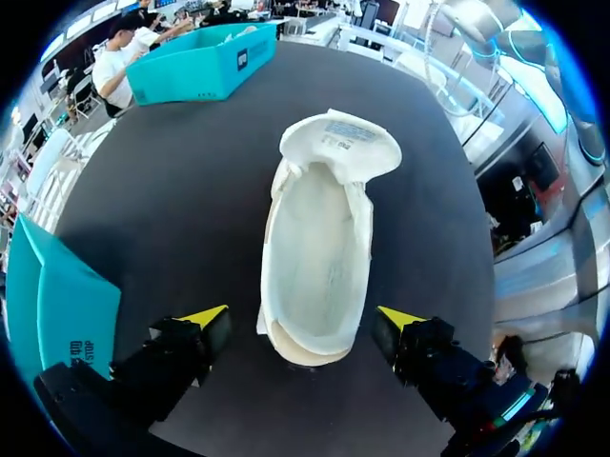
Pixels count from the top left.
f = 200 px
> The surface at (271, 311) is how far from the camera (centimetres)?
That's 12.8 centimetres.
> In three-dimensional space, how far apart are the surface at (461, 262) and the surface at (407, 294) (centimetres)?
Looks like 14.4 centimetres.
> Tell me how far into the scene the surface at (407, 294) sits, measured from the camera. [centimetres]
24.1 centimetres from the camera.
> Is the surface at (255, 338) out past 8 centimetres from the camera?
Yes
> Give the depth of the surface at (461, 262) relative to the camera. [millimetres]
Maybe 272 millimetres.
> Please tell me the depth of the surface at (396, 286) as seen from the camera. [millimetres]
Estimated at 244 millimetres.
